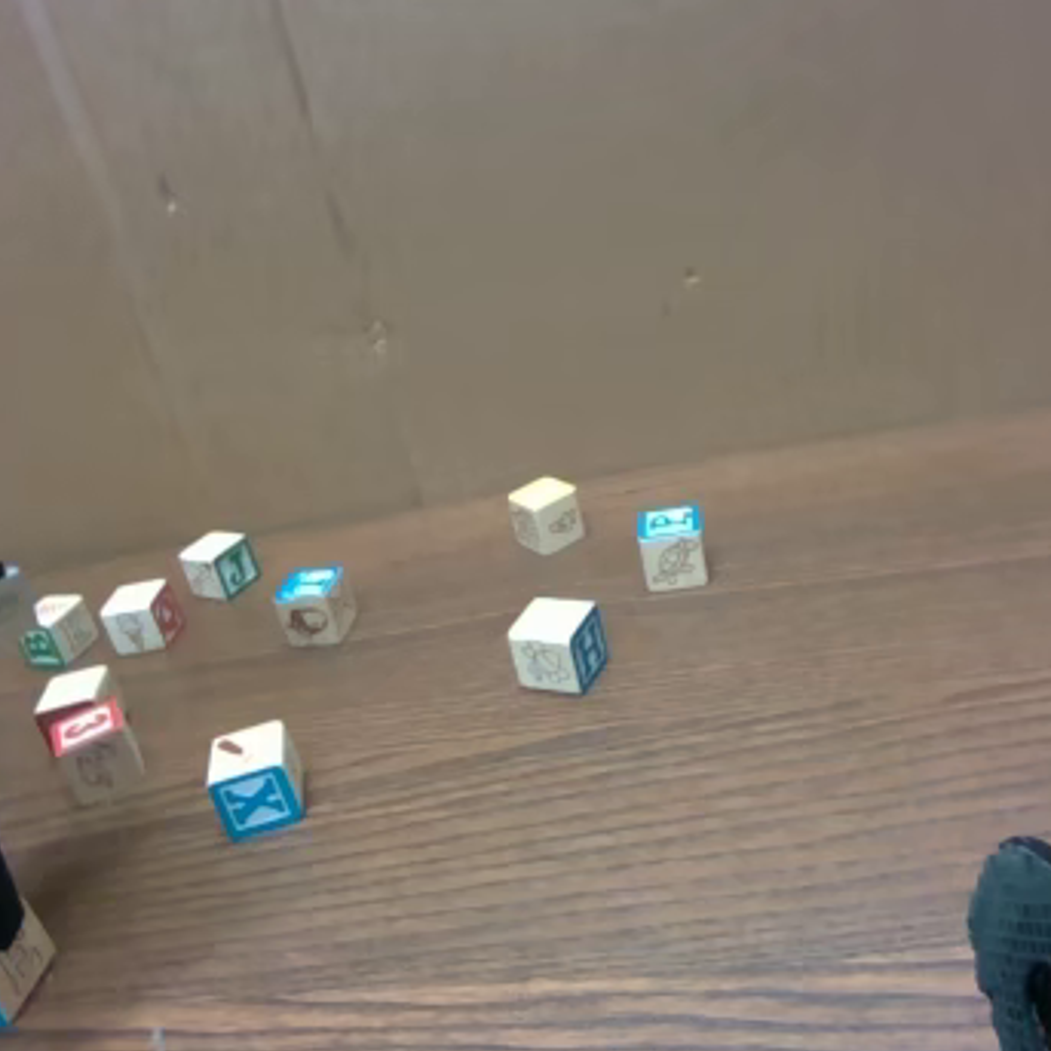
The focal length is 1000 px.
Prompt: width of the blue-mark cube near (252, 755)? Use centimeters.
Response: 3.7 cm.

Prompt: What's the distance from my viewpoint to the blue-mark cube near (252, 755)? Use centimeters.
Response: 39.7 cm.

